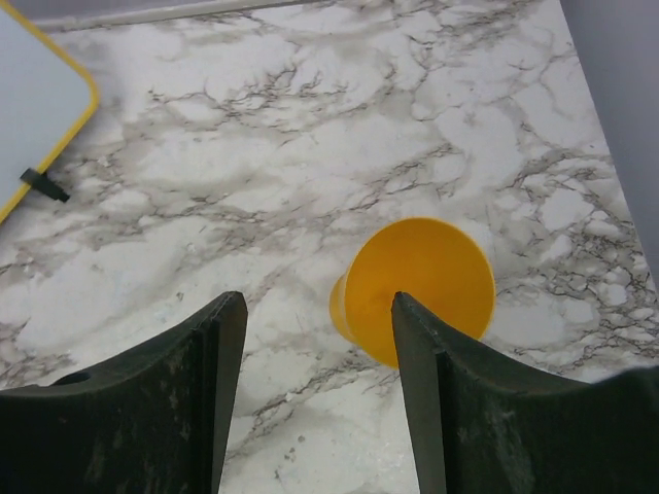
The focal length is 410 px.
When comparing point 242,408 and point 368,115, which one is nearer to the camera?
point 242,408

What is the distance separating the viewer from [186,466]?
0.090 metres

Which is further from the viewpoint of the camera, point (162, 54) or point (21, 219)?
point (162, 54)

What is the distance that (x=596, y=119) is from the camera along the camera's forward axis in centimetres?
43.2

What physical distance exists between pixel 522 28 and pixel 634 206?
0.754 feet

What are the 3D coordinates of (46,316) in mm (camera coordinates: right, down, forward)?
(-253, 59, 354)

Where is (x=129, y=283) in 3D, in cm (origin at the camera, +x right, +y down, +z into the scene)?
(-18.5, 3.0, 36.4)

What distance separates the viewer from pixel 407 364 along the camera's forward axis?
11.6cm

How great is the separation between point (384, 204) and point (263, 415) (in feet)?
0.736

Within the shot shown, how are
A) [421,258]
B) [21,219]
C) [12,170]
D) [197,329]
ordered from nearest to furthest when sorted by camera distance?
[197,329] → [421,258] → [12,170] → [21,219]

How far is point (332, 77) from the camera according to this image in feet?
1.367

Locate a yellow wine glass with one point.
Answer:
(417,278)

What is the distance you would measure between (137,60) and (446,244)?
14.44 inches

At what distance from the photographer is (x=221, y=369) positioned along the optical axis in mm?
116

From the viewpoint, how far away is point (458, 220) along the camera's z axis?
0.399 metres

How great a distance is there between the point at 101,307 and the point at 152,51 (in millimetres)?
259

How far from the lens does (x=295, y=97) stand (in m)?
0.410

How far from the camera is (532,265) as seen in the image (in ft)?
1.300
